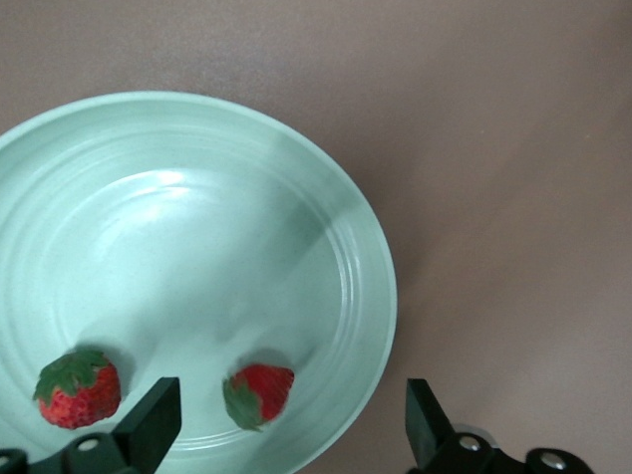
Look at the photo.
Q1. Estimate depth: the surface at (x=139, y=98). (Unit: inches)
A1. 5.7in.

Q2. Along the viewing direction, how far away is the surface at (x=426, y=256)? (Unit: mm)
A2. 210mm.

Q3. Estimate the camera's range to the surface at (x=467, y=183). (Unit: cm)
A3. 20.5cm.

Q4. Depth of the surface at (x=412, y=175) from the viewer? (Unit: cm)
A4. 19.9cm.

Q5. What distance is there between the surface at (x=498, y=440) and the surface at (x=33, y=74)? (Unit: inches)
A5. 12.7in.

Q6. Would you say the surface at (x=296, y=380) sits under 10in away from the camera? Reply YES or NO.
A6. YES.

